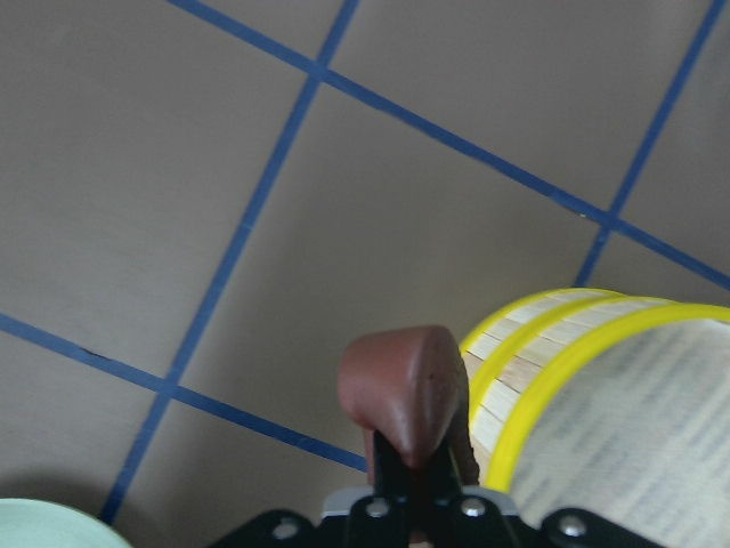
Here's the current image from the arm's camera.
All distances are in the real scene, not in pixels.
Now find how far the point at [300, 177] is from the point at [188, 345]. Round it. Tell me briefly. -> Somewhere around 14cm.
How far is it from the point at [38, 156] over to the point at [354, 62]? Round it. Answer in a sentence. -> They're about 22cm apart.
What distance separates the point at [354, 62] from the camera? Round it. Answer in a sentence. -> The camera is 37cm from the point at [354, 62].
